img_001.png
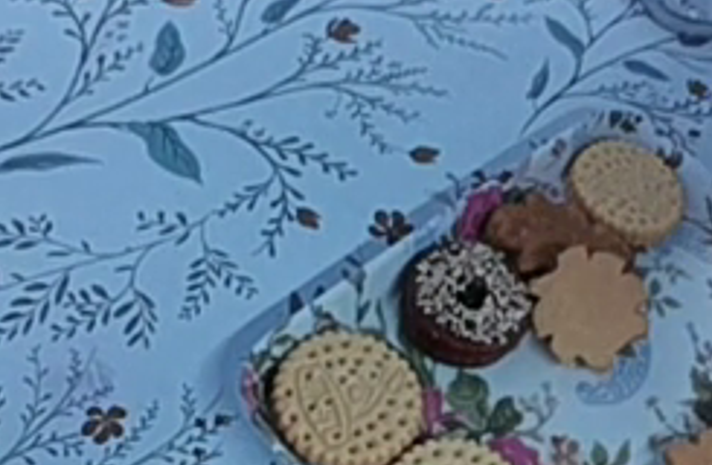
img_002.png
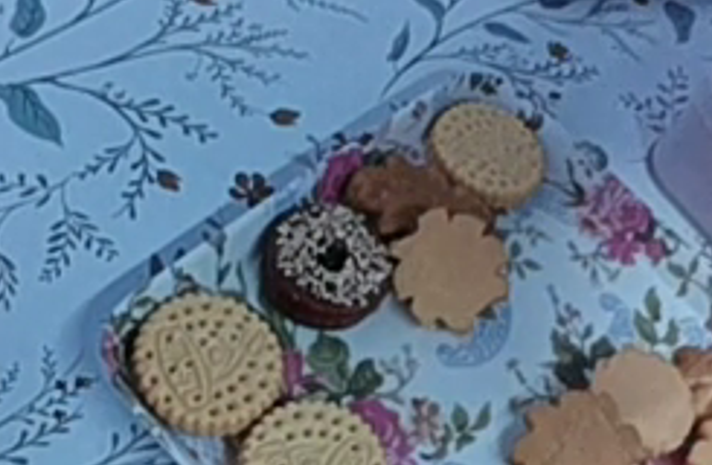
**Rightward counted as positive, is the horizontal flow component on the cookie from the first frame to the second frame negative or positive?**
negative

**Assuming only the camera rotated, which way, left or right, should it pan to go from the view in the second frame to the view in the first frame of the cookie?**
left

